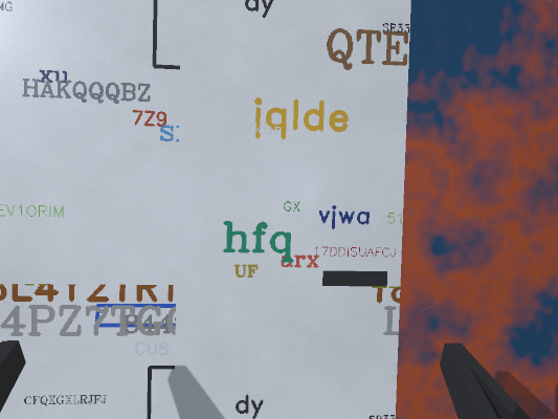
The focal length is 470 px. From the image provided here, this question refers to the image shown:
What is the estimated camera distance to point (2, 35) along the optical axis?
16.1 cm

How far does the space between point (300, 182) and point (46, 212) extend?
0.301 feet

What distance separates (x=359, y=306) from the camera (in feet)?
0.594

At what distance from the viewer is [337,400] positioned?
18.2 centimetres

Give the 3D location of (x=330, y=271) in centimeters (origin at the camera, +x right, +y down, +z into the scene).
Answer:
(1.9, 2.3, 17.9)

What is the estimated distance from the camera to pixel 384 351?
0.183 meters

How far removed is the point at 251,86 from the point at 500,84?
3.75 inches

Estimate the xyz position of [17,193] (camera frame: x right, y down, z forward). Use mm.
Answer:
(-92, -6, 165)

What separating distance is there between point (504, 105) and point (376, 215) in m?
0.065

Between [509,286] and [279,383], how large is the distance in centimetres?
9.7

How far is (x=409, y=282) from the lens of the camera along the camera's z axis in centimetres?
18.3

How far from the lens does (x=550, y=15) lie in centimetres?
18.3

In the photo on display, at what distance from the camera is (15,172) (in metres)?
0.164

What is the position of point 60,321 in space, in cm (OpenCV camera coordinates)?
(-7.9, 4.0, 16.9)

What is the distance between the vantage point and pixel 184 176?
6.73 inches

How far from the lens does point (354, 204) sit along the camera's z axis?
179 mm
